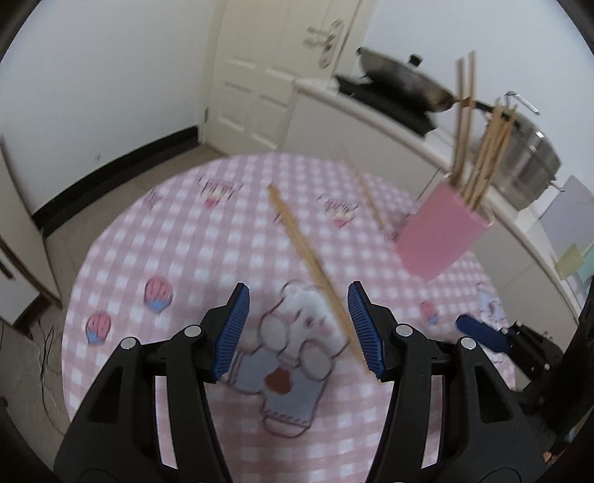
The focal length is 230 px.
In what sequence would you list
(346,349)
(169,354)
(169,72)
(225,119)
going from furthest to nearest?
(225,119) → (169,72) → (346,349) → (169,354)

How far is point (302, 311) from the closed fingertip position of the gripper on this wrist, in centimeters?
6.6

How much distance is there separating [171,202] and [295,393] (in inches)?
8.70

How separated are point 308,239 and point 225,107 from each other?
54.09 inches

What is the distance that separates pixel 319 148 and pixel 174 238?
0.447 metres

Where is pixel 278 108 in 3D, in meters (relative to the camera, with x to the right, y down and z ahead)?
(-0.109, -0.635, 1.086)

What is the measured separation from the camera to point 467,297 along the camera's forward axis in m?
0.247

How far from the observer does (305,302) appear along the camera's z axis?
19.3cm

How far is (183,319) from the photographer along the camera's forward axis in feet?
0.499

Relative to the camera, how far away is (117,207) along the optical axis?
95.4 cm

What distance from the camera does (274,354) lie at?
0.512 feet

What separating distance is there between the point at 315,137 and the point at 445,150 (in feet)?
1.118

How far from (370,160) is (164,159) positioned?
1373mm

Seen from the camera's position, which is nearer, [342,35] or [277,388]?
[277,388]

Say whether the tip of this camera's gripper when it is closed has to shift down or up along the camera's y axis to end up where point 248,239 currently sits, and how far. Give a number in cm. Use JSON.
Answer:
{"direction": "up", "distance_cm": 2.5}

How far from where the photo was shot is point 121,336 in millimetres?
122

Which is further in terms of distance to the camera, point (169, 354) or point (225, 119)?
point (225, 119)

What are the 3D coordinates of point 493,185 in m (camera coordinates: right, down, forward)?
(0.546, -0.122, 0.464)

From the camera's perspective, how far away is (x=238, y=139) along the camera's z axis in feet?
4.426

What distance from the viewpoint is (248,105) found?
1171mm

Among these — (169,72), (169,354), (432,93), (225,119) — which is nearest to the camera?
(169,354)

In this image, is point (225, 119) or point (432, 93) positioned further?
point (225, 119)

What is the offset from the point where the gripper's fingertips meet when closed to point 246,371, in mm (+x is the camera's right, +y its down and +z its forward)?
(-38, 69, 11)

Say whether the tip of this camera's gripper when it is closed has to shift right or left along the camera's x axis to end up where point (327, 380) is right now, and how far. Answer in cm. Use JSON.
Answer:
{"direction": "right", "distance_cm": 2.2}

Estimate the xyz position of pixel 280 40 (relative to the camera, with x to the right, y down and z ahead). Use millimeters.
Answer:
(-89, -925, 840)

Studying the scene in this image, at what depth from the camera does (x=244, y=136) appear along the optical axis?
1.310 meters

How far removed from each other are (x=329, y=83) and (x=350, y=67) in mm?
366
